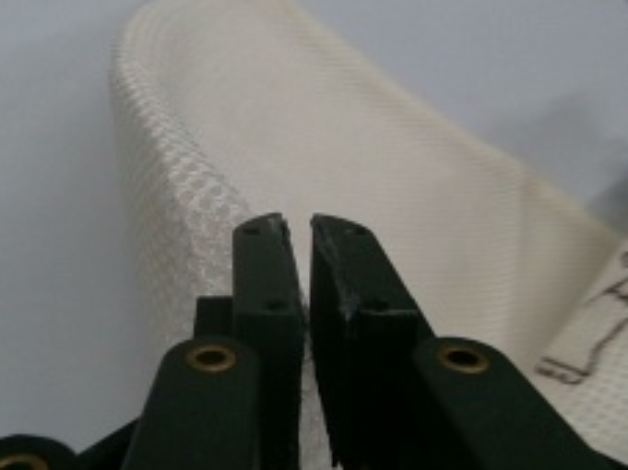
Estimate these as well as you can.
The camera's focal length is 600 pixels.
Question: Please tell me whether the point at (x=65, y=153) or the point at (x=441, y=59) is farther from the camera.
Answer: the point at (x=441, y=59)

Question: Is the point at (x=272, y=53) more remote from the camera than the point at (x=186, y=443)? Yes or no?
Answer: yes

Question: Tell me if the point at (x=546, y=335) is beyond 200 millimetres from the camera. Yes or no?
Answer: yes

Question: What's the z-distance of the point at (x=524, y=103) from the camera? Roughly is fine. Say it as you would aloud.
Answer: four hundred thirty-seven millimetres

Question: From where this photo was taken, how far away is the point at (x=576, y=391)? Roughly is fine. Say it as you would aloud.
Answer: two hundred fifty-four millimetres

